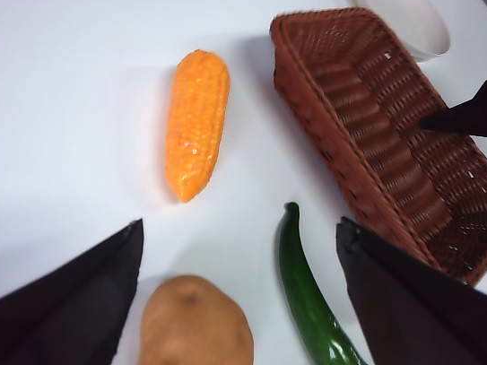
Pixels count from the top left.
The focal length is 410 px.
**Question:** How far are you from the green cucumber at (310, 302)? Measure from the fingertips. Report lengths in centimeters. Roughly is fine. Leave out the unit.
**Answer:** 19

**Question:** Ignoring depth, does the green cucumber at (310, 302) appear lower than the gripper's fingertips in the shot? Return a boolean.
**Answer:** True

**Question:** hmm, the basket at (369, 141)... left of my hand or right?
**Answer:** right

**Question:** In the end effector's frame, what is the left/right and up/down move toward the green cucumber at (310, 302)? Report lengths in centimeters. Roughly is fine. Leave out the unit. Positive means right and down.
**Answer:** [5, 14]

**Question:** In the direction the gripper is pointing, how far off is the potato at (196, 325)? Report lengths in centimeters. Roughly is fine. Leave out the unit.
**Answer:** 5

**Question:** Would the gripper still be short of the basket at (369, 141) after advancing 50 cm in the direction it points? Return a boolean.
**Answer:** False

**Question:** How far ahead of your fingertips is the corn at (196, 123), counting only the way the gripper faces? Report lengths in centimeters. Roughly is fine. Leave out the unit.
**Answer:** 18

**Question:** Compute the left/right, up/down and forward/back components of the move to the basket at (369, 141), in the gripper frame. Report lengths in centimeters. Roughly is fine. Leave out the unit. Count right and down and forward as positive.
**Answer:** [14, 7, 30]

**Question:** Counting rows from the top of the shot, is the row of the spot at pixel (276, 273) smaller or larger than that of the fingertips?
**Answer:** Larger

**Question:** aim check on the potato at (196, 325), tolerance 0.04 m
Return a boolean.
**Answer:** False

